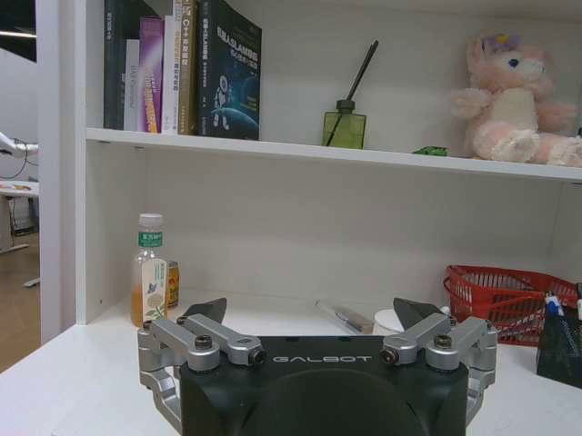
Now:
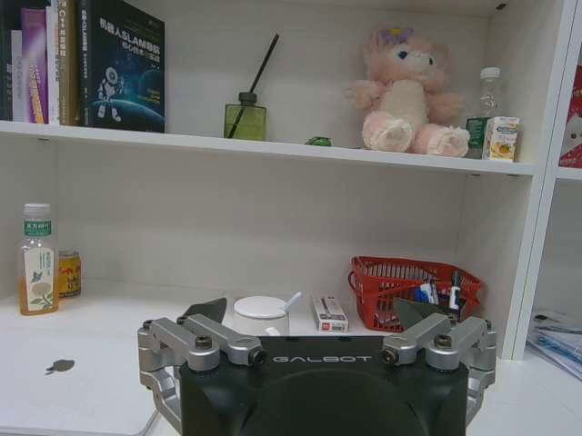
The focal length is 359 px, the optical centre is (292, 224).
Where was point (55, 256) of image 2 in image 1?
[167, 267]
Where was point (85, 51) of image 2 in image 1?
[205, 59]
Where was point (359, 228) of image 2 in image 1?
[452, 237]
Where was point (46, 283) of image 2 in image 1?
[160, 295]
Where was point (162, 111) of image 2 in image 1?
[257, 118]
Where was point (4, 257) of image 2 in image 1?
[108, 267]
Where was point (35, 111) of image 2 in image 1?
[148, 120]
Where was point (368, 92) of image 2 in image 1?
[479, 100]
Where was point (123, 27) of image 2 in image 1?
[232, 35]
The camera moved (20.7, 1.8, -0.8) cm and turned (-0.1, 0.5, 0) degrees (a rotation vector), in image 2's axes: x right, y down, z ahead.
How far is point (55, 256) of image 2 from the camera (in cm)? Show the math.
In image 1: (167, 267)
Lens distortion: small
Corrected for the turn = (167, 267) rotated by (0.1, -0.5, 0) degrees = (164, 266)
Parallax in x = 164 - 55 = 109 px
Pixels from centre = 164 - 292 = -128 px
Depth = (focal length * move right - pixels from centre * move ahead) / parallax = (359 * 20.7 - (-128) * (-0.8)) / 109 = (7431.3 - 102.4) / 109 = 7328.9 / 109 = 67.2 cm
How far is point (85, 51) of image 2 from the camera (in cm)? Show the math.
In image 1: (205, 59)
Lens distortion: small
Corrected for the turn = (205, 59) rotated by (0.1, -0.5, 0) degrees = (202, 58)
Parallax in x = 202 - 85 = 117 px
Pixels from centre = 202 - 292 = -90 px
Depth = (focal length * move right - pixels from centre * move ahead) / parallax = (359 * 20.7 - (-90) * (-0.8)) / 117 = (7431.3 - 72) / 117 = 7359.3 / 117 = 62.9 cm
